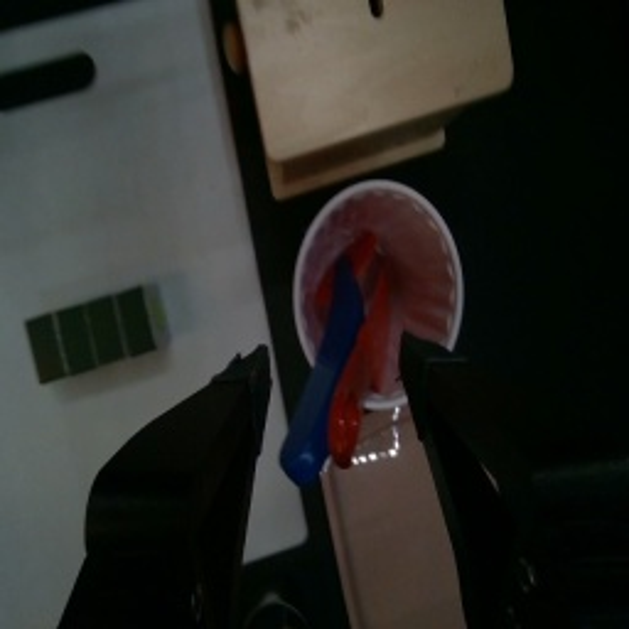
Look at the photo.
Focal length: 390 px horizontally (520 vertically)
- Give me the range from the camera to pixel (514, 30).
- Approximately 310 mm
